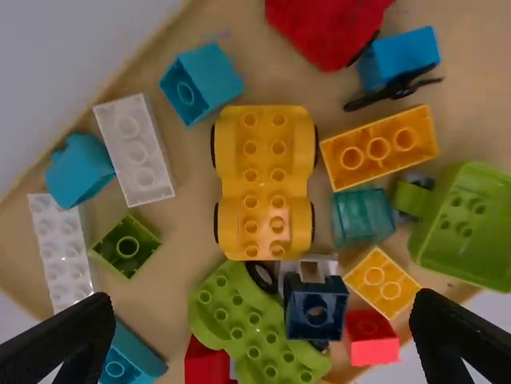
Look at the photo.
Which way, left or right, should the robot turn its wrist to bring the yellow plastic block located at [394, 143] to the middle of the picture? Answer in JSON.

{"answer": "right"}

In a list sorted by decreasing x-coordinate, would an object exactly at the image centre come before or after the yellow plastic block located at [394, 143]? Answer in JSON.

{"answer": "after"}

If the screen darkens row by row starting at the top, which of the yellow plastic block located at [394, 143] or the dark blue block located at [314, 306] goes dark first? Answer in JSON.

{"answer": "the yellow plastic block"}

